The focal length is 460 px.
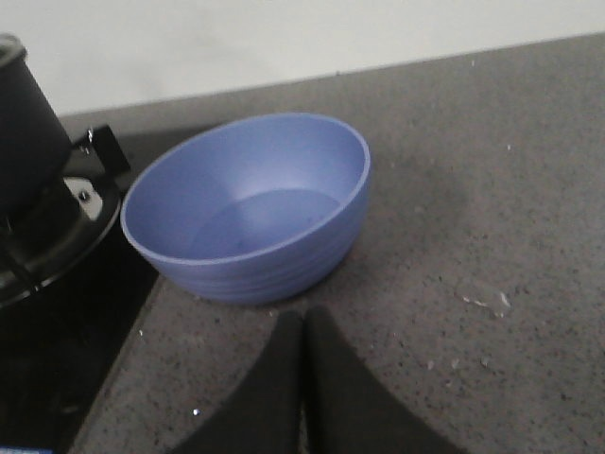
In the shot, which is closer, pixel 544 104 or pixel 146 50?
pixel 544 104

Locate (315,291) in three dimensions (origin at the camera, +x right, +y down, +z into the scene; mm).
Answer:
(6, 46, 285)

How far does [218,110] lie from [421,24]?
24.4cm

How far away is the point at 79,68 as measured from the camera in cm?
59.1

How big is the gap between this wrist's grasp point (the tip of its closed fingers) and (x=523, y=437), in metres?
0.137

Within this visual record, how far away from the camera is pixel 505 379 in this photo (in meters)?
0.219

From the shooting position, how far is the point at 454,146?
1.223ft

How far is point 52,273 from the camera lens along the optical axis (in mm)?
337

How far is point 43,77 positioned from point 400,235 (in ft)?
1.759

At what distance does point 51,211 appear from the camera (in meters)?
0.359

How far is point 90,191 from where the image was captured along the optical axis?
41.2cm

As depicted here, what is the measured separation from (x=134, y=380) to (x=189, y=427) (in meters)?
0.050

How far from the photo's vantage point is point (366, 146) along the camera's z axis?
26.4 centimetres

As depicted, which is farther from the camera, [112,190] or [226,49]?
[226,49]

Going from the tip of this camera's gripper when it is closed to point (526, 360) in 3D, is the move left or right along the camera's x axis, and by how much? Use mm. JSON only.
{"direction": "right", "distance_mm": 105}

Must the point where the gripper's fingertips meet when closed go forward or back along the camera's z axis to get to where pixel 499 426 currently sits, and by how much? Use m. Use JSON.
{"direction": "forward", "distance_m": 0.086}

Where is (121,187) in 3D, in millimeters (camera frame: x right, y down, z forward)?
(-173, -28, 435)

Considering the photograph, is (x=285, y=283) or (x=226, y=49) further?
(x=226, y=49)

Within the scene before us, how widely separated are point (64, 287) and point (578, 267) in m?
0.333

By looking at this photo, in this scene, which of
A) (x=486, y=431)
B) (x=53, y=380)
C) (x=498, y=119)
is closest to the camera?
(x=486, y=431)

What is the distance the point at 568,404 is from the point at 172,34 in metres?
0.533

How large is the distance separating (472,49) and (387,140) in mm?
204

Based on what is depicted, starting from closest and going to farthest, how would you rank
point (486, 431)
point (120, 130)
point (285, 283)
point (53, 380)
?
point (486, 431) → point (285, 283) → point (53, 380) → point (120, 130)

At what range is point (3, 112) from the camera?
0.969ft

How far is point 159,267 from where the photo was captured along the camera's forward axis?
234 millimetres

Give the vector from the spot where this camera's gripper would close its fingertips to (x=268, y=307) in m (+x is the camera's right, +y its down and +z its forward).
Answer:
(-0.024, 0.024, 0.167)

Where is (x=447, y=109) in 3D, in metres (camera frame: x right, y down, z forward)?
(0.128, -0.098, 0.421)
